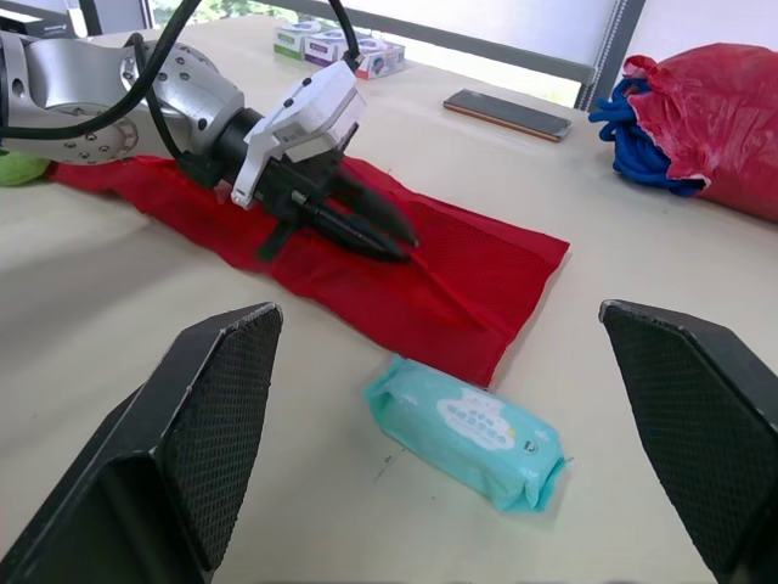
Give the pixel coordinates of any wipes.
468,431
